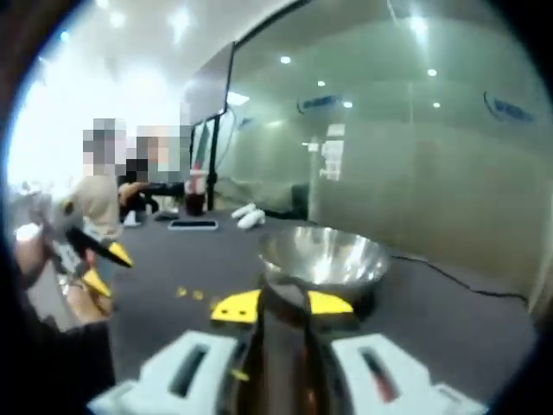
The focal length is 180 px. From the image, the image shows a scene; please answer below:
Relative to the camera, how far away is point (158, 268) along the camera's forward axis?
27.8 cm

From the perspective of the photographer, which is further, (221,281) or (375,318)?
(221,281)

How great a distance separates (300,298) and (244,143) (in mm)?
1134

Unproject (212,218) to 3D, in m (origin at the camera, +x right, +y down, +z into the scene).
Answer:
(-0.275, 0.033, 0.668)

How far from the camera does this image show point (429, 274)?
31.1 cm

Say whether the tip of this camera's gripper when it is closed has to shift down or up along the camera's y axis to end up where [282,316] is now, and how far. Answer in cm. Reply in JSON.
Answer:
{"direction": "down", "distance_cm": 9.3}

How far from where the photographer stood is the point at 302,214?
83.1 centimetres

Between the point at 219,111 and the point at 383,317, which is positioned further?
the point at 219,111

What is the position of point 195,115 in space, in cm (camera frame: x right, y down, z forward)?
(-49.5, -53.0, 83.5)

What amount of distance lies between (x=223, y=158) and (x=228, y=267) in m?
1.245

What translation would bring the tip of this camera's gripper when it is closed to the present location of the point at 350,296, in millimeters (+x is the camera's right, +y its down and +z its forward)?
(61, 39, 45)

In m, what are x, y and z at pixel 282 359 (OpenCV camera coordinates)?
(-0.002, 0.163, 0.149)

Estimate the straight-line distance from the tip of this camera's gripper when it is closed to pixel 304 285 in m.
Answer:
0.049

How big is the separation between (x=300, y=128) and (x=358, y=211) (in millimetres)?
457

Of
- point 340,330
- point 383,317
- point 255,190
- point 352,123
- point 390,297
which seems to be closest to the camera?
point 340,330

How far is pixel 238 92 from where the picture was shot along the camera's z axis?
1.168 metres

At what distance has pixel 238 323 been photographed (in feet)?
0.215

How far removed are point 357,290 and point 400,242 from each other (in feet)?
1.462

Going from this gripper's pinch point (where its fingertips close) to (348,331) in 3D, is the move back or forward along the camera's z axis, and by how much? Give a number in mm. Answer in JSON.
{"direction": "back", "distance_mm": 66}

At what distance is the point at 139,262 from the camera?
0.276m

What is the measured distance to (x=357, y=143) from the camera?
589 millimetres

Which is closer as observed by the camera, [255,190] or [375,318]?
[375,318]

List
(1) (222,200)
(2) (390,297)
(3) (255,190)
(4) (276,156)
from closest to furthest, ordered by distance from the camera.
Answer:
1. (2) (390,297)
2. (4) (276,156)
3. (3) (255,190)
4. (1) (222,200)

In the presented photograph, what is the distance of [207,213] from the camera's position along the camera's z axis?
72.3 cm

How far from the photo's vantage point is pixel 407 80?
38.7cm

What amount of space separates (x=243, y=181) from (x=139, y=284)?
101.7cm

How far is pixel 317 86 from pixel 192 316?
2.917 ft
